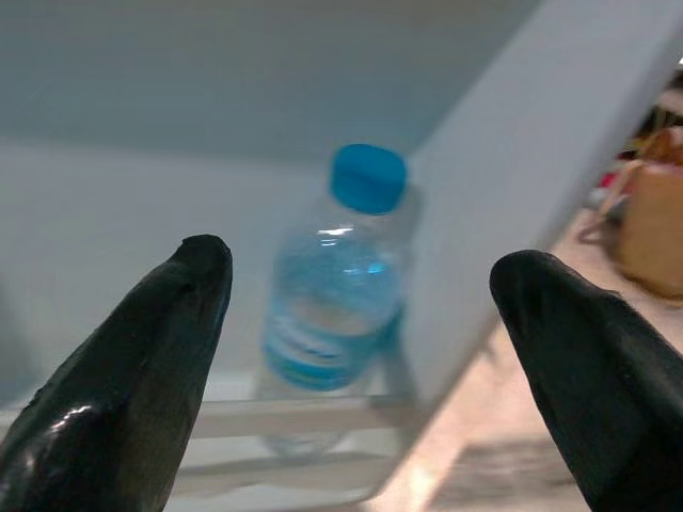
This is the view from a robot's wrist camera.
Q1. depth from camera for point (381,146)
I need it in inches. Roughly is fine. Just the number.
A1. 7

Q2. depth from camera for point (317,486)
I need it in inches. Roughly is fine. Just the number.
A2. 10

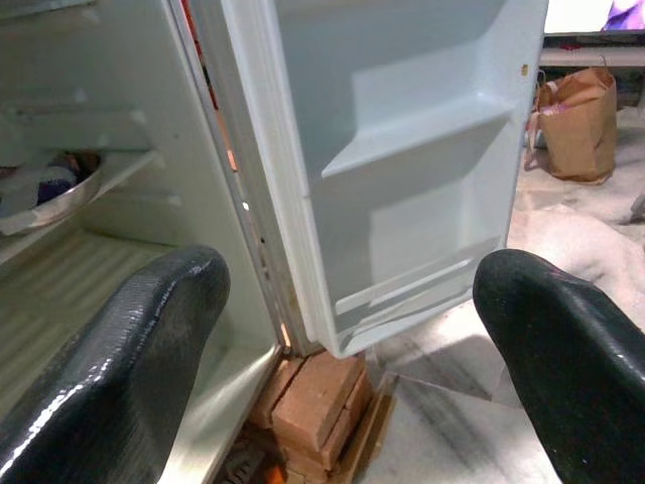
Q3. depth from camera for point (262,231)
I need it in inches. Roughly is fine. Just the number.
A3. 23

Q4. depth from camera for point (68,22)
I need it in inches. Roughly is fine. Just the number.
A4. 18

